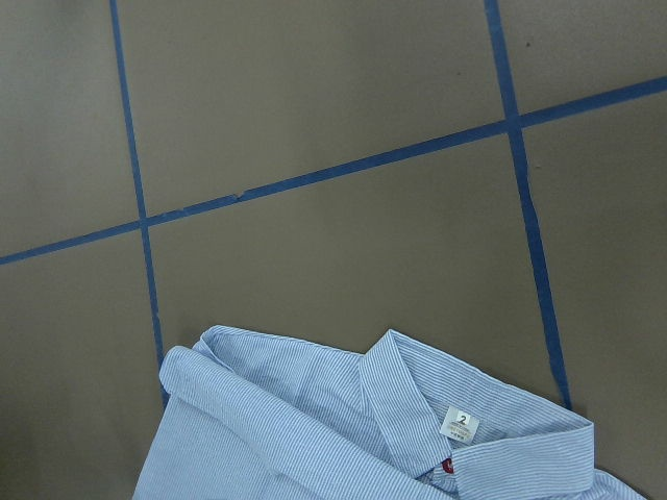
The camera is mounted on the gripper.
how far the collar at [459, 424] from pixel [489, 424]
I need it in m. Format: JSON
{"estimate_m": 0.023}

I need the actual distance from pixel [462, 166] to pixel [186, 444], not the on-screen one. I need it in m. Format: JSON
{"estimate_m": 0.382}

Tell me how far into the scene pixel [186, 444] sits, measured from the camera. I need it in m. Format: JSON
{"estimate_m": 0.491}

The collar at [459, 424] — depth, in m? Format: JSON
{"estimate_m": 0.385}

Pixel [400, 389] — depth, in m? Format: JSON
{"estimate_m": 0.398}

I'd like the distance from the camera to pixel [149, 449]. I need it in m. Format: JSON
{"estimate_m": 0.526}

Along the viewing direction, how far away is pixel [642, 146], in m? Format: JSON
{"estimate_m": 0.338}

